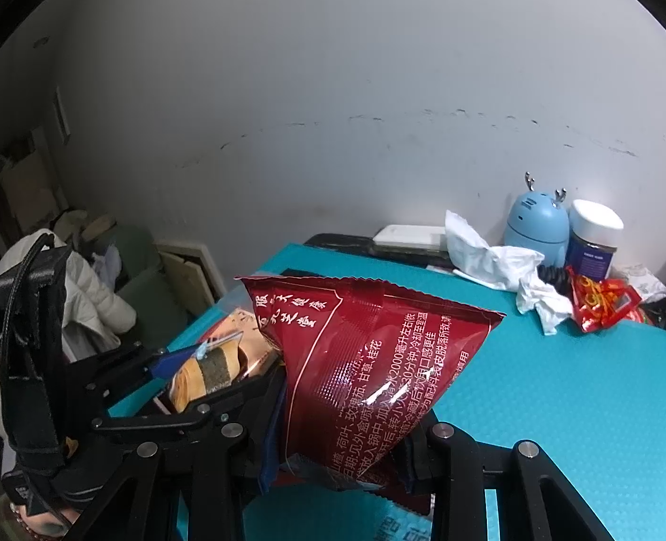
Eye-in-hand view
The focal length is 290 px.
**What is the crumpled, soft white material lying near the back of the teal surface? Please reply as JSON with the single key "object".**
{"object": "tissue paper"}

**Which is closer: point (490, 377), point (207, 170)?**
Point (490, 377).

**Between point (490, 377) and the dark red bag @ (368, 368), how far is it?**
191 millimetres.

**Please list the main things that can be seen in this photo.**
The photo shows a packet held in a black gripper, a teal work surface, crumpled tissues, a small rounded device, a jar with a lid, a flat box, other wrappers and a wall.

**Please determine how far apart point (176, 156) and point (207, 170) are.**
141 millimetres.

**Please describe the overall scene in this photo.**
A black gripper holds a printed packet above a teal surface that stands against a pale, scuffed wall. Several small items, including crumpled tissues and a lidded jar, lie along the back of the surface. The left side of the room is dim and cluttered.

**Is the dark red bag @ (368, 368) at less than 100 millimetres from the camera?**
Yes.

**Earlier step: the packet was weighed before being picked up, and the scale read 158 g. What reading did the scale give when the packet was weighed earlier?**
158 g

